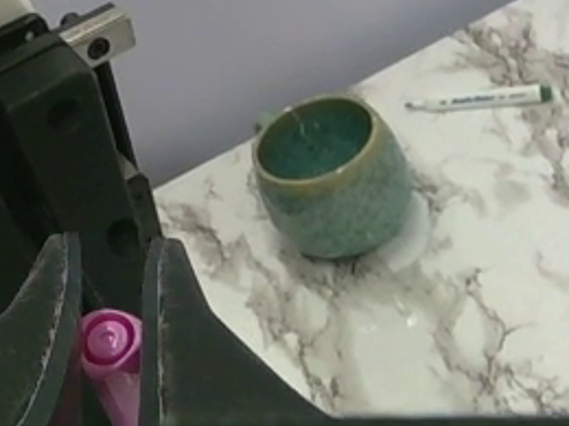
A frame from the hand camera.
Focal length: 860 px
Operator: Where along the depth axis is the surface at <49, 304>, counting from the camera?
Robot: 10.8 cm
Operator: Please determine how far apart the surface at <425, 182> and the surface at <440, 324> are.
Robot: 13.0 cm
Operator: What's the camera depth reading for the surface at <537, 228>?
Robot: 60.0 cm
